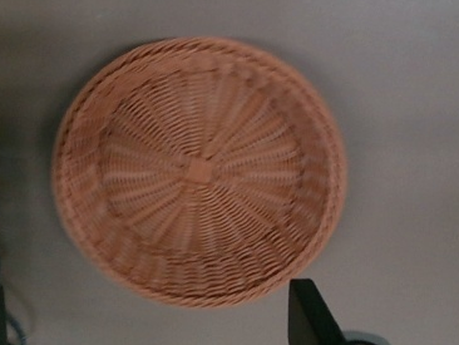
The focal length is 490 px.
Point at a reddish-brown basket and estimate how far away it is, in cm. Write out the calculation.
Position in the image: (200, 157)
Opposite edges: (53, 172), (345, 172)
Span in pixels = 345 - 53 = 292 px
Actual span ~ 28.9 cm
Depth = focal length * actual span / span in pixels = 490 * 28.9 / 292 = 48.5 cm
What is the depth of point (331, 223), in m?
0.50
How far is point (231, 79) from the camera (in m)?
0.49
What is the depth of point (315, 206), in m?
0.51
